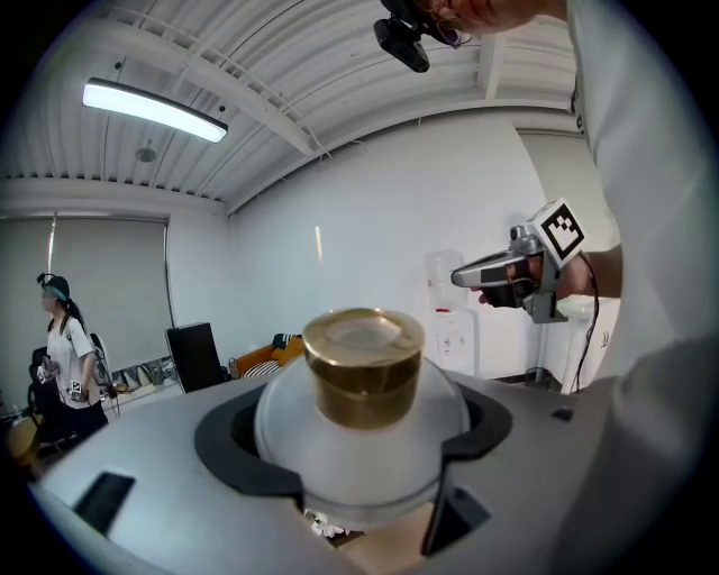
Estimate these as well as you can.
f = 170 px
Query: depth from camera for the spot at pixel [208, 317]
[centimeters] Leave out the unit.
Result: 211.5
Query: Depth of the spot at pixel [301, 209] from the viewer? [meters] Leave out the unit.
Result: 1.976
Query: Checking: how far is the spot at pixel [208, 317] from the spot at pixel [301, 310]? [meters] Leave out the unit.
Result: 1.624
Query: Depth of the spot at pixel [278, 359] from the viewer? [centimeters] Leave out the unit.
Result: 192.1
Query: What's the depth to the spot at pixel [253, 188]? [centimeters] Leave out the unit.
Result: 205.4
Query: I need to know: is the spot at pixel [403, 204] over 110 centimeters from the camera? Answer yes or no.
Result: Yes
